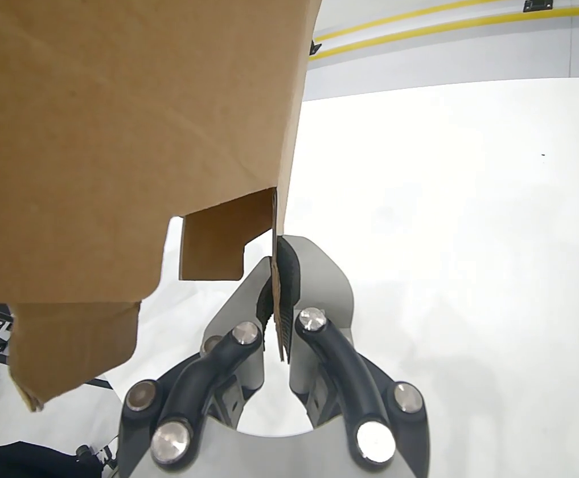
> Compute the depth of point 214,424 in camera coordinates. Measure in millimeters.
60 mm
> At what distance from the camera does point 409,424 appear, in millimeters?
66 mm
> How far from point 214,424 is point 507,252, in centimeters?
28.3 cm
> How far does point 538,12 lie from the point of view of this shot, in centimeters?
134.1 cm
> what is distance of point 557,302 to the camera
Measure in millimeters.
208 mm
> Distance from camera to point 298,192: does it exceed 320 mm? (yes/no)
yes
